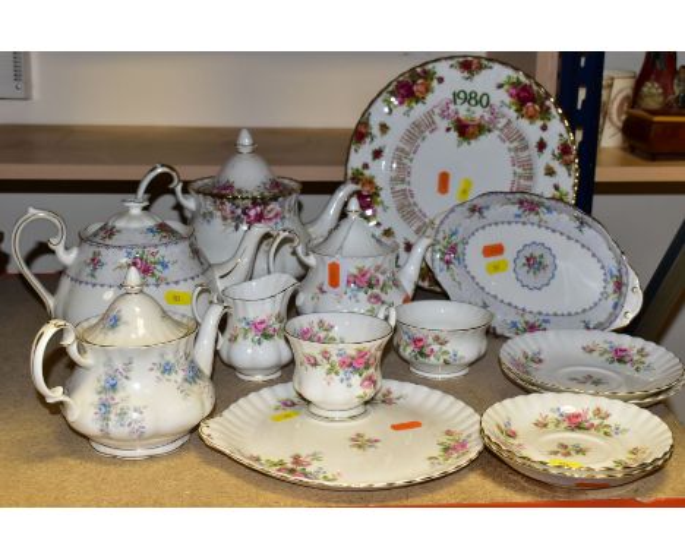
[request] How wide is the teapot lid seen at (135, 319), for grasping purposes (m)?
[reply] approximately 0.09 metres
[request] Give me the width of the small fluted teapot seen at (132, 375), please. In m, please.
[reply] approximately 0.16 metres
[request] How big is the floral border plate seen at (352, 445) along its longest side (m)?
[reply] approximately 0.25 metres
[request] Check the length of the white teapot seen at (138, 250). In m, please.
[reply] approximately 0.23 metres
